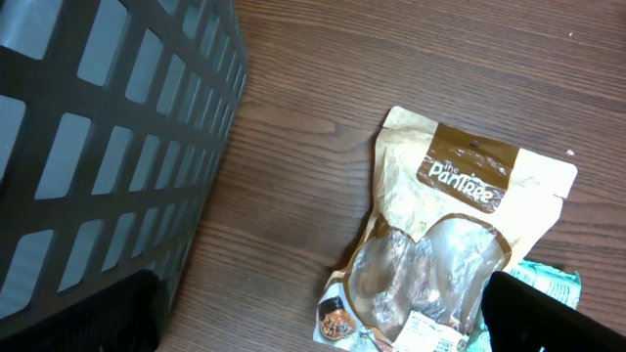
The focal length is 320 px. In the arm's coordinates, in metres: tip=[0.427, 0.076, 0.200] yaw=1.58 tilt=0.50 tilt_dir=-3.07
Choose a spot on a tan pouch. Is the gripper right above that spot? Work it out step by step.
Tan pouch: at (470, 192)
Where the gripper would land: (321, 223)
Error right in the image ≈ 0.130 m
Error up in the image ≈ 0.032 m
Image right, in the arm's axes = (cos(yaw), sin(yaw)) = (cos(1.58), sin(1.58)) = (-0.009, 1.000)
Image up, in the arm's axes = (-sin(yaw), cos(yaw)) = (-1.000, -0.009)
Move = error right · image right + error up · image up = 0.130 · (-0.009, 1.000) + 0.032 · (-1.000, -0.009) = (-0.033, 0.130) m
Target = tip + move = (0.427, 0.076) + (-0.033, 0.130) = (0.394, 0.206) m
Distance to move = √((-0.033)² + 0.130²) = 0.134 m
Lined up (within 0.02 m)? 0.134 ≥ 0.02, so no
